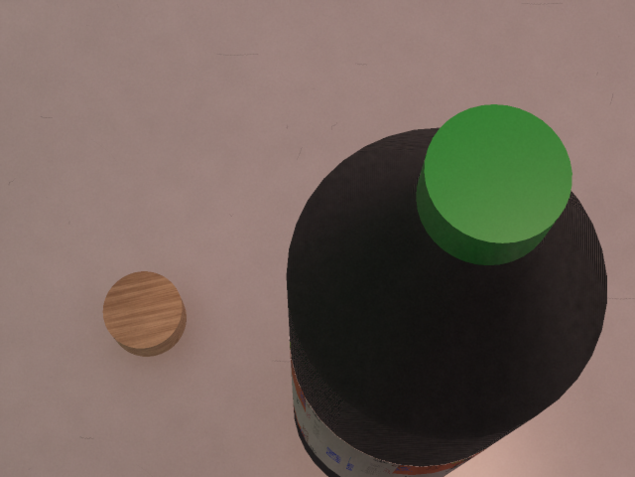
How far into the scene is the bottle at [440, 295], counting from the camera?
A. 0.418m B. 0.134m C. 0.237m
=> C
How far does the cylinder at [145, 313] lie from the point of view of this shot?
A. 0.233m B. 1.067m C. 0.499m
=> C
Find the depth of the point at [340, 450].
A. 0.155m B. 0.241m C. 0.589m D. 0.377m
=> D
Which of the point at [357, 237] and the point at [318, 401] is at the greater distance from the camera?
A. the point at [318, 401] B. the point at [357, 237]
=> A
Depth-wise, the point at [383, 171] or the point at [99, 446]: which comes first?
A. the point at [99, 446] B. the point at [383, 171]
=> B
What distance is the point at [498, 98] from the camera at?
A. 0.558m B. 0.287m
=> A
How far from the camera would you say the point at [145, 271] is?
A. 0.872m B. 0.505m
=> B
